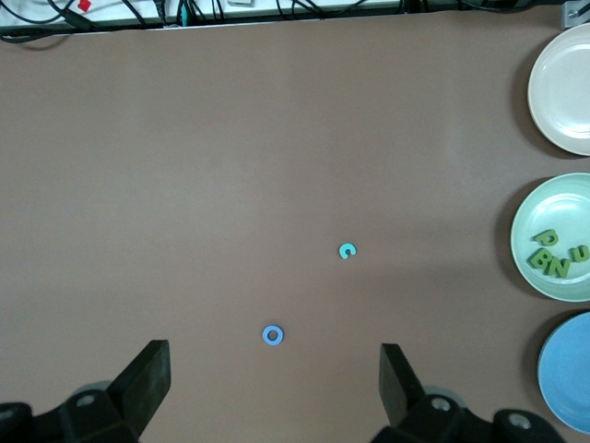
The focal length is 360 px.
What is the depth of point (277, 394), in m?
0.59
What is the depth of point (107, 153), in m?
0.58
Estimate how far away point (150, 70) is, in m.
0.58
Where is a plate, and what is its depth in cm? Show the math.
Pixel: (560, 74)
Edges: (559, 35), (559, 146)
Span in the image = 146 - 35 = 111 px
True span ~ 16.7 cm
Distance from the camera = focal length * true span / span in the image = 360 * 16.7 / 111 = 54.2 cm
